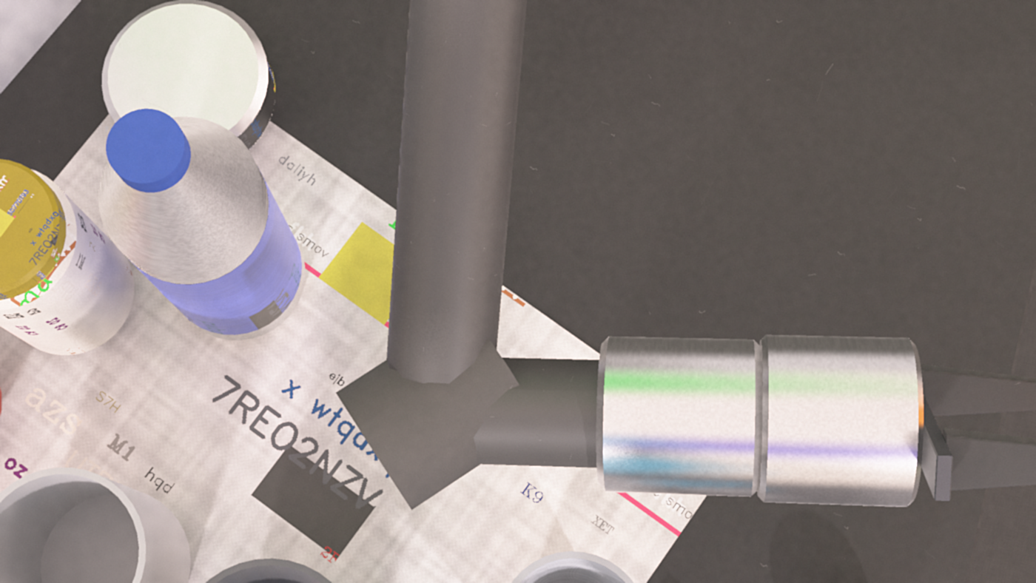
Question: Answer this for the image: the can at pixel 192,68 closer to the camera than the bottle at pixel 200,223?
Answer: no

Question: Answer this for the image: the surface at 95,72 closer to the camera than the surface at 817,457?
Answer: no

Question: Answer this for the image: the surface at 710,501 closer to the camera than the surface at 15,217?
Answer: no

Question: Between the can at pixel 192,68 and the bottle at pixel 200,223, how far is it? Answer in a sentence.
Answer: Taking depth into account, the bottle at pixel 200,223 and the can at pixel 192,68 are 7.3 inches apart.

Question: Estimate depth: the surface at 513,261. Answer in a sentence.
Answer: The surface at 513,261 sits 31.8 inches from the camera.

